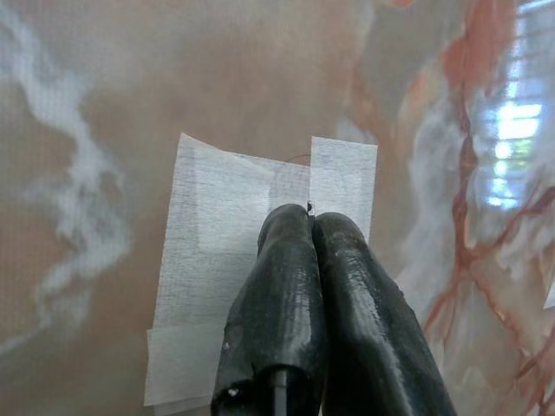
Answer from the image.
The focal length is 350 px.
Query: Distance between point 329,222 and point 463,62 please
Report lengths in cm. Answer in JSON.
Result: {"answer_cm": 10.8}
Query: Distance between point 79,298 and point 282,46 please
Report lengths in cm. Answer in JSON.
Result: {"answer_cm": 9.6}
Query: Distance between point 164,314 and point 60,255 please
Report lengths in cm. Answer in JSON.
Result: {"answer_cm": 3.3}
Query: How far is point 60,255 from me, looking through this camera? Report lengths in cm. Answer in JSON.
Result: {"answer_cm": 9.0}
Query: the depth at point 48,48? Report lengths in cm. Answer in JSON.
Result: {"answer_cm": 8.2}
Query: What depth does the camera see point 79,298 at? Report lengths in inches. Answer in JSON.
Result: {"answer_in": 3.7}
